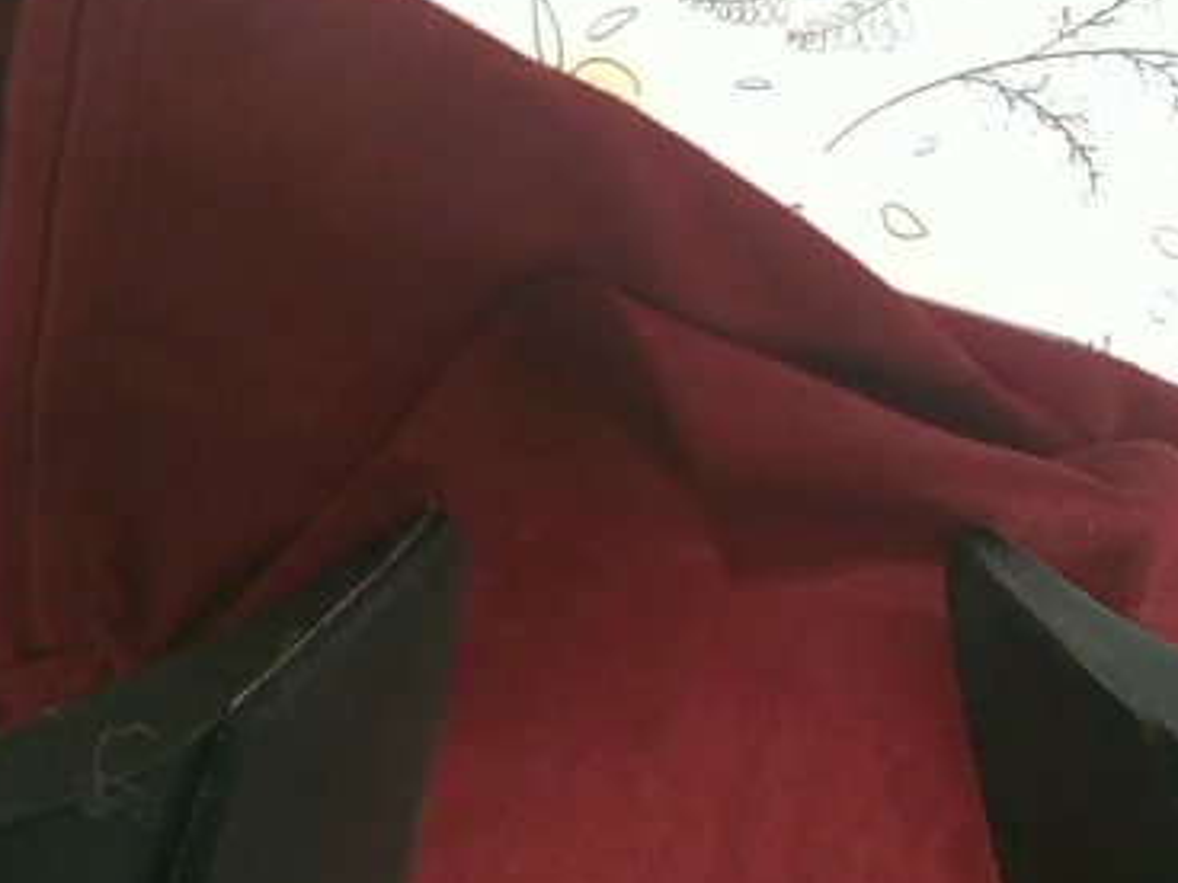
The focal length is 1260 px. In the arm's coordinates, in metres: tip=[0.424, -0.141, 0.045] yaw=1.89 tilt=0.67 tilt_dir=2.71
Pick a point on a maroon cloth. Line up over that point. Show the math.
Maroon cloth: at (148, 257)
Going straight down, the gripper lands at: (643, 501)
Offset right in the picture ~ -0.053 m
Offset up in the picture ~ 0.041 m
Picture right, in the arm's axes = (cos(yaw), sin(yaw)) = (cos(1.89), sin(1.89)) = (-0.314, 0.949)
Picture up, in the arm's axes = (-sin(yaw), cos(yaw)) = (-0.949, -0.314)
Move = offset right * picture right + offset up * picture up = -0.053 * (-0.314, 0.949) + 0.041 * (-0.949, -0.314) = (-0.022, -0.063) m
New position = tip + move = (0.424, -0.141) + (-0.022, -0.063) = (0.402, -0.204) m
Length of the move = sqrt((-0.022)**2 + (-0.063)**2) = 0.067 m
Already lined up (within 0.02 m)? 0.067 >= 0.02, so no
